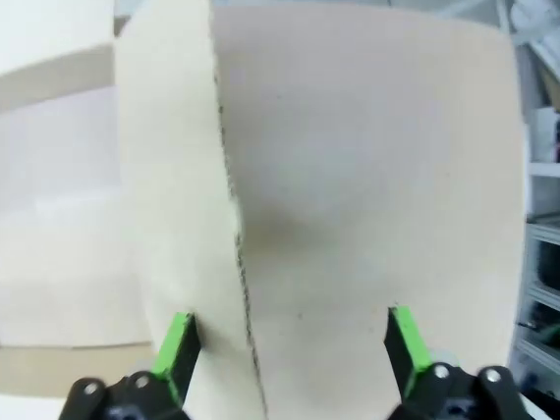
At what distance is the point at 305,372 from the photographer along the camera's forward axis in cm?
34.4

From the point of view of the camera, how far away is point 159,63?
148 millimetres

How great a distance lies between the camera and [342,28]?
30.9cm

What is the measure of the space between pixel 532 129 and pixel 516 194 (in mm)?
1269

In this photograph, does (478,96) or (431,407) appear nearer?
(431,407)

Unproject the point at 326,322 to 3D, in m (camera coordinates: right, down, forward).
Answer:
(0.047, 0.112, 0.341)

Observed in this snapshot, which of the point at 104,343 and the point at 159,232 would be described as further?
the point at 104,343

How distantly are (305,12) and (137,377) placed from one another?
323 millimetres

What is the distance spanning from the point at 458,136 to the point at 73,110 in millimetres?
382

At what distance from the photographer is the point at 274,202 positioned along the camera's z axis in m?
0.319

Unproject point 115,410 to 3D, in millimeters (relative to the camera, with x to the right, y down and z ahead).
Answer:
(-49, 59, 86)

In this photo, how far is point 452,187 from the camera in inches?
13.61

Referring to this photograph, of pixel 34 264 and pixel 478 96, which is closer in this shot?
pixel 34 264

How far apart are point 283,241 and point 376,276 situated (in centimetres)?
10.3

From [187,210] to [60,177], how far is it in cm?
21.3

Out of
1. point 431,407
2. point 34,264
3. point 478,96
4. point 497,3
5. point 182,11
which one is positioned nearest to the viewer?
point 431,407

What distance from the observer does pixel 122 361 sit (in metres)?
0.279

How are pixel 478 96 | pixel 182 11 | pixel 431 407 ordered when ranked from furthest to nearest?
1. pixel 478 96
2. pixel 182 11
3. pixel 431 407

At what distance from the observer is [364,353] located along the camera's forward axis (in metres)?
0.352

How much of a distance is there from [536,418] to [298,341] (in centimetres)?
153.4

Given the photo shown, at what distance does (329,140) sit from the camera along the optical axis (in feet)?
1.049

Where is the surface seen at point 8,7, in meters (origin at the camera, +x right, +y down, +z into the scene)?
(-0.204, -0.155, 0.177)

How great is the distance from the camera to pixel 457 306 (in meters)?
0.364
